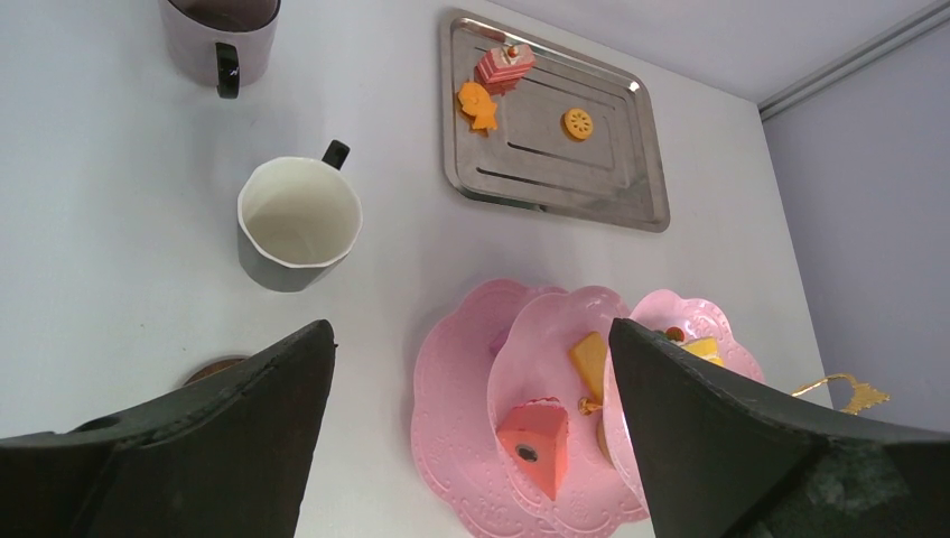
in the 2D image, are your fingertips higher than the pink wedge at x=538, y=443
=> Yes.
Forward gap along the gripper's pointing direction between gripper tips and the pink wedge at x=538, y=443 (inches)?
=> 1.6
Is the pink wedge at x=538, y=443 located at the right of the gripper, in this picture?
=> Yes.
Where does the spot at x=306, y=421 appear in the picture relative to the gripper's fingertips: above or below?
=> Below.
